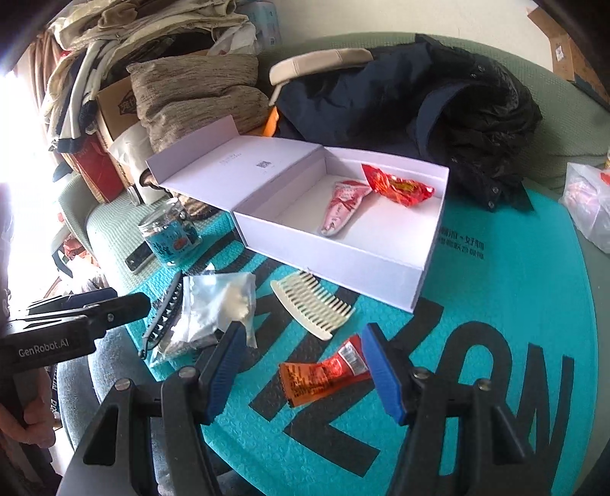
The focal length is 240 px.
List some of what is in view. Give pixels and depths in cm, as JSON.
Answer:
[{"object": "red sachet", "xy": [324, 375], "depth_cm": 17.3}, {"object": "cream comb", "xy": [309, 301], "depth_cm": 23.7}]

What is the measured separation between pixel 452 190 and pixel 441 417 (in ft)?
1.214

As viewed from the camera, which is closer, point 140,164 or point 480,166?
point 480,166

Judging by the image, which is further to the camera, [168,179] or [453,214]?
[168,179]

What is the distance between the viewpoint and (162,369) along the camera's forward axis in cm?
19.1

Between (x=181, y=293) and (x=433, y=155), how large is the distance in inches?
15.34

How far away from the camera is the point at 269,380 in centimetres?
18.6

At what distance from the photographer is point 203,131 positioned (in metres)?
0.400

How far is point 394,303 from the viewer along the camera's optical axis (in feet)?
0.701

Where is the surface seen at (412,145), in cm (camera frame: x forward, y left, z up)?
(32.6, -18.3, 19.7)

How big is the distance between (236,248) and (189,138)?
0.900ft

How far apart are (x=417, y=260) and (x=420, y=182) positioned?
0.134m

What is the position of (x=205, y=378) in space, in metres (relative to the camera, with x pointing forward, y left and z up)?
(0.072, 0.035, -0.042)

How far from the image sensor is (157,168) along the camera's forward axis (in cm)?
35.2

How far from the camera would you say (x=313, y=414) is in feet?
0.525

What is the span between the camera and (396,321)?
206 millimetres

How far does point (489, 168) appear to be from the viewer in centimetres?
28.1

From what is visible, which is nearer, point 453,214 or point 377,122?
point 453,214
